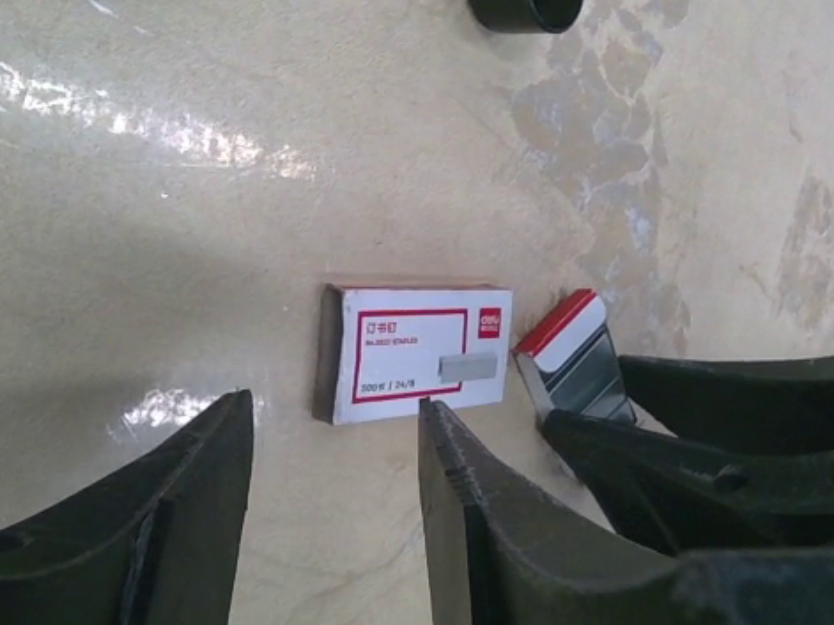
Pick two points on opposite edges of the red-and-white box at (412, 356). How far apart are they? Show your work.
Actual size ≈ 4.0 cm
Endpoints: (412, 285), (412, 415)
Size in pixels = 415 − 285 = 130 px
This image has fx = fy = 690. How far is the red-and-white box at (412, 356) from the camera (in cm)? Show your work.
Distance from the camera = focal length × actual size / size in pixels = 690 × 4.0 / 130 = 21.2 cm
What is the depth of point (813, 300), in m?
0.403
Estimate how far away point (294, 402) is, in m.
0.198
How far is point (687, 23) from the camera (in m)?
0.286
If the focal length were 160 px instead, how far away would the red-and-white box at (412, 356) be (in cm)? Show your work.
Distance from the camera = focal length × actual size / size in pixels = 160 × 4.0 / 130 = 4.9 cm
